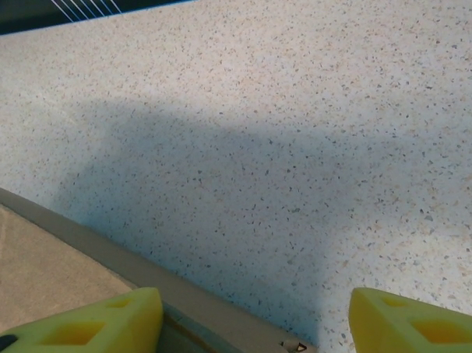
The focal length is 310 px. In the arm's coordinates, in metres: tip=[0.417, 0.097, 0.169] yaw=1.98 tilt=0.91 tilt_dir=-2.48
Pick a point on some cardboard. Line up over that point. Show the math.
Cardboard: at (205, 344)
Where the gripper would land: (319, 313)
Error right in the image ≈ -0.008 m
Error up in the image ≈ -0.011 m
Image right, in the arm's axes = (cos(yaw), sin(yaw)) = (cos(1.98), sin(1.98)) = (-0.398, 0.917)
Image up, in the arm's axes = (-sin(yaw), cos(yaw)) = (-0.917, -0.398)
Move = error right · image right + error up · image up = -0.008 · (-0.398, 0.917) + (-0.011) · (-0.917, -0.398) = (0.013, -0.003) m
Target = tip + move = (0.417, 0.097) + (0.013, -0.003) = (0.430, 0.094) m
Length of the move = √(0.013² + (-0.003)²) = 0.013 m
Lined up to begin with (within 0.02 m)? 0.013 < 0.02, so yes
